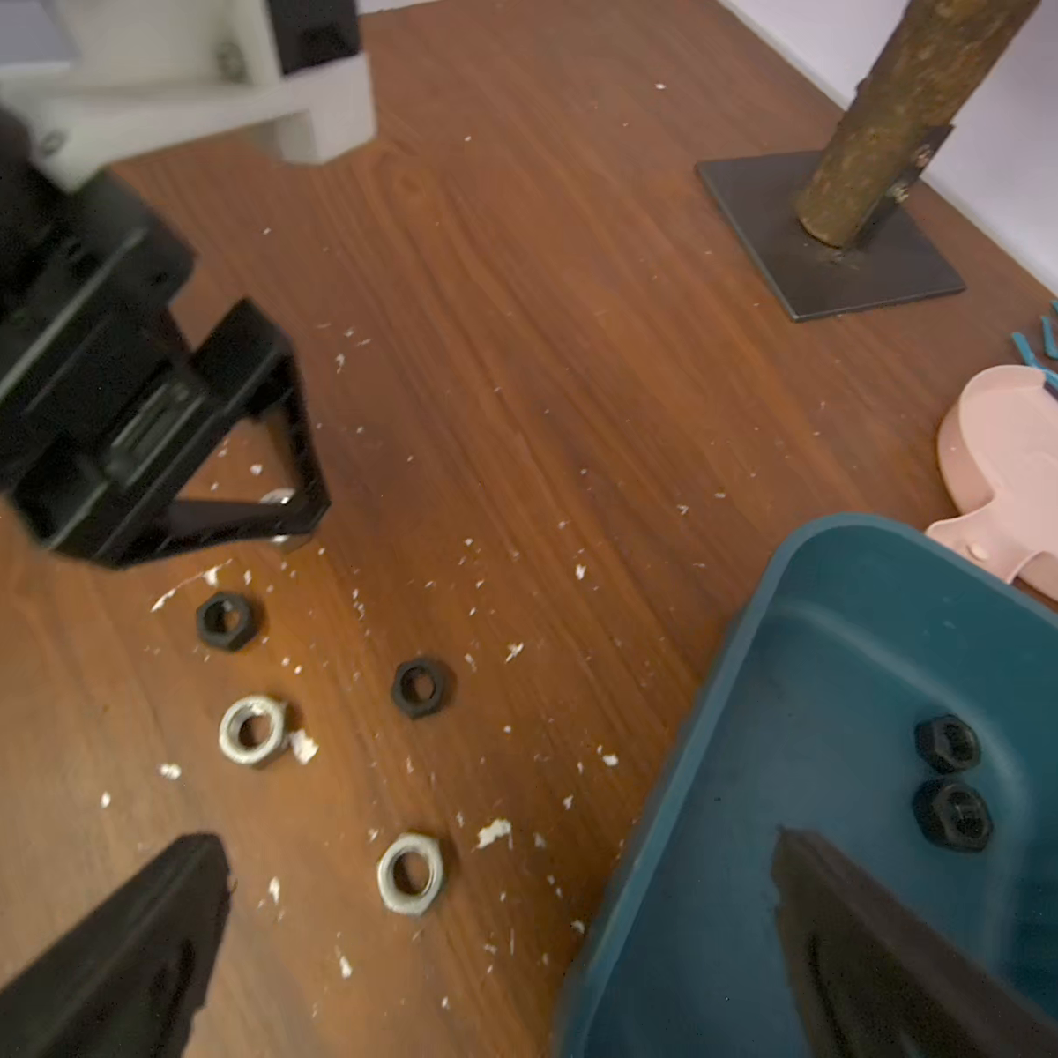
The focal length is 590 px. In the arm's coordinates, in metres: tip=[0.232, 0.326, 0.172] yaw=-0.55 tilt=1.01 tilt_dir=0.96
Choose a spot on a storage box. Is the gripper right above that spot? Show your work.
Storage box: at (814, 659)
Where the gripper would land: (448, 901)
Gap right in the image ≈ 0.171 m
Gap up in the image ≈ 0.096 m
Image right, in the arm's axes = (cos(yaw), sin(yaw)) = (cos(-0.55), sin(-0.55)) = (0.853, -0.523)
Image up, in the arm's axes = (-sin(yaw), cos(yaw)) = (0.523, 0.853)
Move = gap right × image right + gap up × image up = 0.171 × (0.853, -0.523) + 0.096 × (0.523, 0.853) = (0.196, -0.008) m
Goal = tip + move = (0.232, 0.326) + (0.196, -0.008) = (0.428, 0.318) m
Distance to move = √(0.196² + (-0.008)²) = 0.196 m
Lined up (within 0.02 m)? 0.196 ≥ 0.02, so no
